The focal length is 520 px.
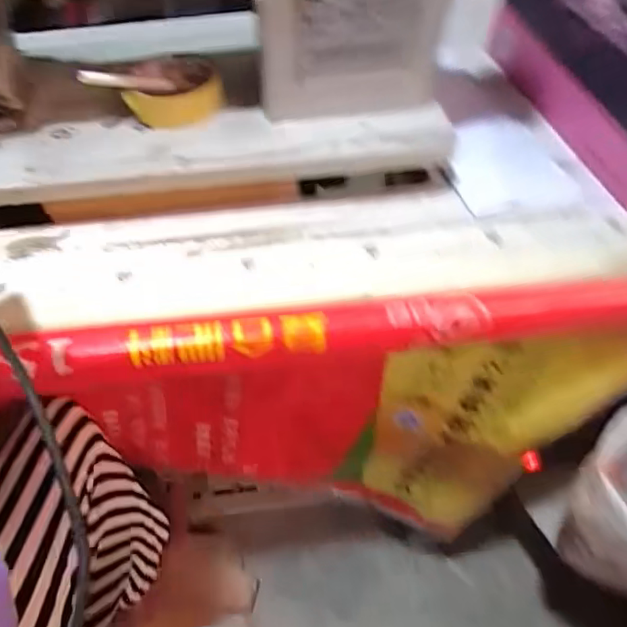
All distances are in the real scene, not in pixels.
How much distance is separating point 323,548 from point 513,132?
79.6cm

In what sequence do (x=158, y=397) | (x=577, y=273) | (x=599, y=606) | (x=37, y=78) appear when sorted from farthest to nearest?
(x=599, y=606) > (x=158, y=397) > (x=37, y=78) > (x=577, y=273)

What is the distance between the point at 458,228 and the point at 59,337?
1.071 feet

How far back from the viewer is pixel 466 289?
16.15 inches

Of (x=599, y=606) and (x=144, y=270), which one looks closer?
(x=144, y=270)

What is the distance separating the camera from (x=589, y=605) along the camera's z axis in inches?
37.91

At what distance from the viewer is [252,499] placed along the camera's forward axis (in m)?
1.031

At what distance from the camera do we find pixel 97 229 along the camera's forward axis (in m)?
0.430

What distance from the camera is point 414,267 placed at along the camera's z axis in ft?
1.373

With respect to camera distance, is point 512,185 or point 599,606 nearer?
point 512,185

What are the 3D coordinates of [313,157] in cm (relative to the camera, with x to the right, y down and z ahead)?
(-0.1, -12.9, 42.1)

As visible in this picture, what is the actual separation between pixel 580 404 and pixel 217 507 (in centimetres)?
71.2

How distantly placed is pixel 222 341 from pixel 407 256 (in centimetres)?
16.1

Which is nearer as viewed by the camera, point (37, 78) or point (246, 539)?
point (37, 78)

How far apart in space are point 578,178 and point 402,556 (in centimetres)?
75.9

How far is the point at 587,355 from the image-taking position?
19.57 inches

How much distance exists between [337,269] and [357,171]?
0.276 ft

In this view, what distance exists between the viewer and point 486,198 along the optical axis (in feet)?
1.530

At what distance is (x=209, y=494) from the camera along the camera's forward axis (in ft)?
3.351

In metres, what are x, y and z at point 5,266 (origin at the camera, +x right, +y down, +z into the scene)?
(-0.256, -0.038, 0.402)

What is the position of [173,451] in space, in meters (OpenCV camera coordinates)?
(-0.197, 0.189, 0.726)

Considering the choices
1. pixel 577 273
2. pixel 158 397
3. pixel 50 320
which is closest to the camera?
pixel 50 320

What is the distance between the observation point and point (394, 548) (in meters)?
1.020
